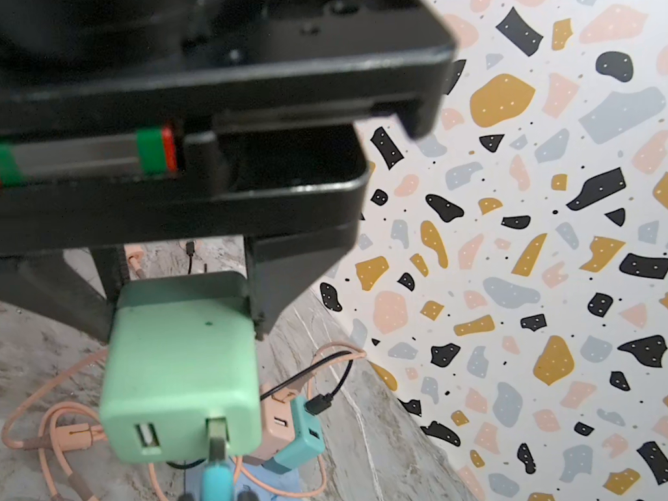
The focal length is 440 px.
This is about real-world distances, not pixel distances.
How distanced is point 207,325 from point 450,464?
69.9cm

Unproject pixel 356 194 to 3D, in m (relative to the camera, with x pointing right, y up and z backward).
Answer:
(0.003, 0.008, -0.076)

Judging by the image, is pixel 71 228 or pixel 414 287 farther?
pixel 414 287

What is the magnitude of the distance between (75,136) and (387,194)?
618mm

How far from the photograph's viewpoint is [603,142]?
0.608m

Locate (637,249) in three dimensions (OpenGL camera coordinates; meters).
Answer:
(0.339, -0.001, -0.624)

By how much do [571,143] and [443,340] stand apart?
0.277m

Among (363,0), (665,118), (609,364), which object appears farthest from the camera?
(609,364)

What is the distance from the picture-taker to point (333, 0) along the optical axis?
0.251 ft

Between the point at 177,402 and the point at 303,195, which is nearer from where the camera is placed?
the point at 303,195

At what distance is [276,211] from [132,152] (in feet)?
0.083

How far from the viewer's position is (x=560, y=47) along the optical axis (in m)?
0.595

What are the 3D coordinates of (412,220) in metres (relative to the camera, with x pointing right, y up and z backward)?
(0.099, 0.038, -0.665)

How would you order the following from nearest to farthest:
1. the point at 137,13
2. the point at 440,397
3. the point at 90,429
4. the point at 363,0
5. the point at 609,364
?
the point at 137,13 → the point at 363,0 → the point at 90,429 → the point at 609,364 → the point at 440,397

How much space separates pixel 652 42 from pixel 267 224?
639mm

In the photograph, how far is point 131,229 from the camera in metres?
0.070

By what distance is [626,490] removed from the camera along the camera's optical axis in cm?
67.6

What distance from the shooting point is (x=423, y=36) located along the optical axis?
0.067 meters

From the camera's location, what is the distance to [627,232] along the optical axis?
62.2 centimetres

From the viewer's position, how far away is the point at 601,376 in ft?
2.157

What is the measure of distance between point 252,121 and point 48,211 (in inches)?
1.42

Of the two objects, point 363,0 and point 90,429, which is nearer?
point 363,0

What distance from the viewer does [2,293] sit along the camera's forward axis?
0.251 ft
